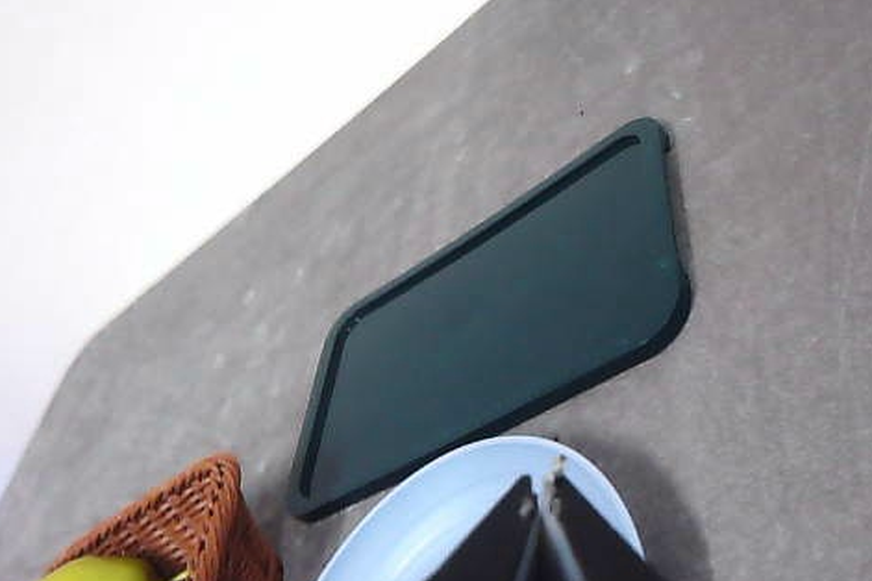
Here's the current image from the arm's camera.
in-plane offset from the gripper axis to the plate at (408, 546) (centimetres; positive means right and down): -6.0, 15.5
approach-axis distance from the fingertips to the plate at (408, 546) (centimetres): 20.4
